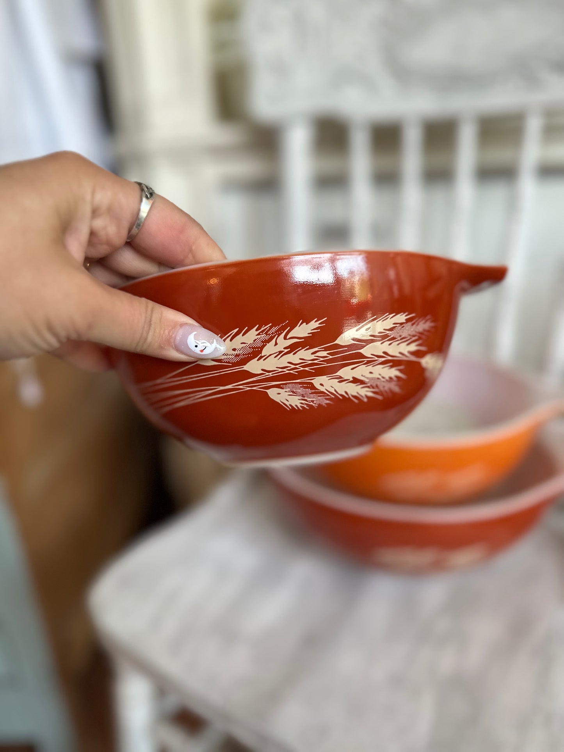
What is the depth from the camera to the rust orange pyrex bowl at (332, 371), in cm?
18.7
